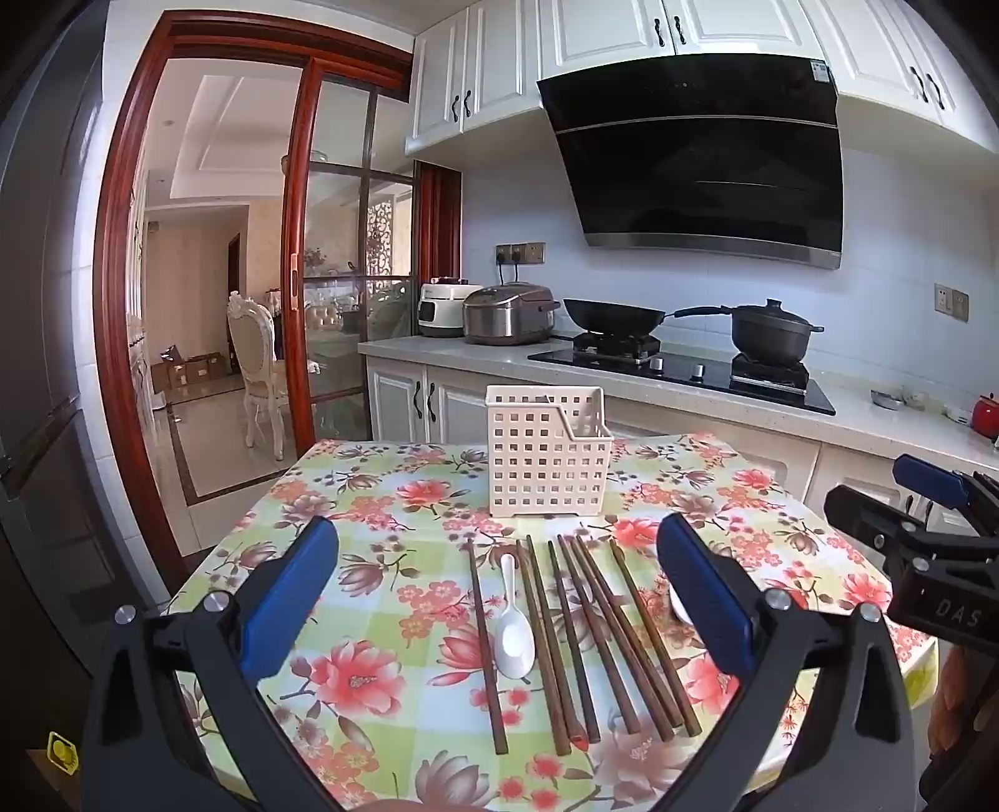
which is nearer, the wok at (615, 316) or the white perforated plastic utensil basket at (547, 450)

the white perforated plastic utensil basket

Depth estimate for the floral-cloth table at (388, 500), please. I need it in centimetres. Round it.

50 cm

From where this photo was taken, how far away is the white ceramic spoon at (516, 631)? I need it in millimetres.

270 mm

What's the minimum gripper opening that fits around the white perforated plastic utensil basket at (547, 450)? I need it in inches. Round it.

6 in

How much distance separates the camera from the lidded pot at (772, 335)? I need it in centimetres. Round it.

74 cm

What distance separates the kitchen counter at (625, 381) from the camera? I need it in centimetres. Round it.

80 cm

